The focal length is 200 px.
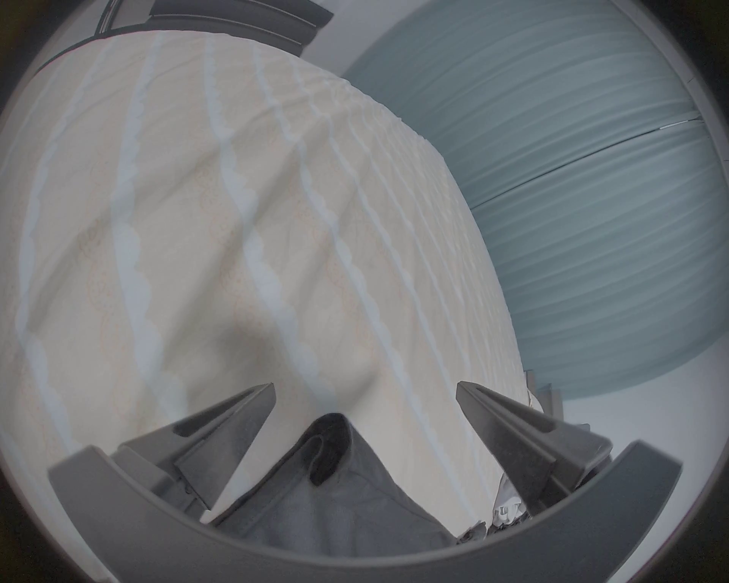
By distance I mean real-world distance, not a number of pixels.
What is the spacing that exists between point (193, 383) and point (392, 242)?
8.84 inches

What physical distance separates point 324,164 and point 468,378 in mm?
374

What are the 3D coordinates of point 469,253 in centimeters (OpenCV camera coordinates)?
(30.5, -11.0, 52.1)

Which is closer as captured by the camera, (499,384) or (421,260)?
(421,260)

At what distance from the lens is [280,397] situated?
0.103 m

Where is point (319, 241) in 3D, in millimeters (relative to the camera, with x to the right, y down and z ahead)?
(-35, -41, 155)

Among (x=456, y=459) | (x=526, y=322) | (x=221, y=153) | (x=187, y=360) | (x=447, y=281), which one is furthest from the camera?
(x=526, y=322)

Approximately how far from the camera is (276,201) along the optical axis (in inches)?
5.26

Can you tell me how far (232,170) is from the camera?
0.113 meters

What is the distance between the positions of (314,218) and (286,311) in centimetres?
8.4

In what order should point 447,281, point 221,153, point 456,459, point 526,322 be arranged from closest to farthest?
1. point 221,153
2. point 456,459
3. point 447,281
4. point 526,322

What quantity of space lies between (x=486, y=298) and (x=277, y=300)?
59.9 cm

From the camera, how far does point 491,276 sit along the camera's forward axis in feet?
2.373

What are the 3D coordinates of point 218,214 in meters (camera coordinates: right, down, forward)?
(-0.089, -0.048, 0.101)

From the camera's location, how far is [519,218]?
38.09 inches

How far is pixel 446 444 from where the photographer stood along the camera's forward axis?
0.204 m

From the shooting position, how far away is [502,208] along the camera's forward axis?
101.2cm

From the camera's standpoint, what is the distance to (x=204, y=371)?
7.9cm

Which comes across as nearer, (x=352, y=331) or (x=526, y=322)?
(x=352, y=331)

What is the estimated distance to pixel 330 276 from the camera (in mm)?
154

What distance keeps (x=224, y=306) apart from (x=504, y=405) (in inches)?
5.52

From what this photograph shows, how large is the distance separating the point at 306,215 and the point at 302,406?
0.142 m

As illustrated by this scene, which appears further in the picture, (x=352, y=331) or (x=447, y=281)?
(x=447, y=281)
